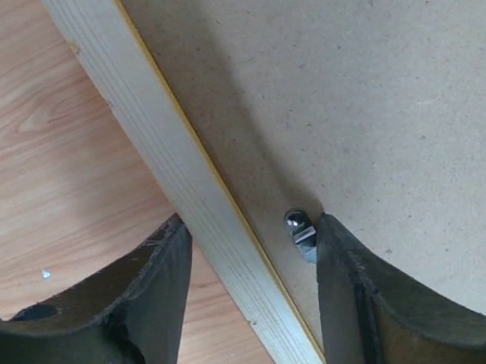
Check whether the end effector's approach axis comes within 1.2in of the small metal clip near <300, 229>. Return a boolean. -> True
